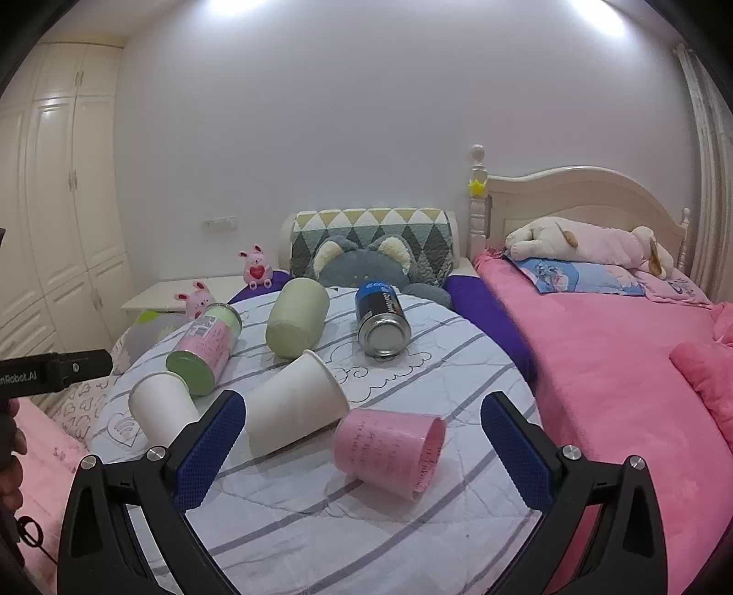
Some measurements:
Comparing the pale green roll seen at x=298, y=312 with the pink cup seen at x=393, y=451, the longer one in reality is the pale green roll.
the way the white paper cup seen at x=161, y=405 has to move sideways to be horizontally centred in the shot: right.
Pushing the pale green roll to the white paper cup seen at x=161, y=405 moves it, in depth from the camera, closer
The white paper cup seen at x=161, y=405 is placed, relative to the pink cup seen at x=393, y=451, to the left in this shot.
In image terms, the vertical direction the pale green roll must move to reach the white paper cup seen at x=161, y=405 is down.
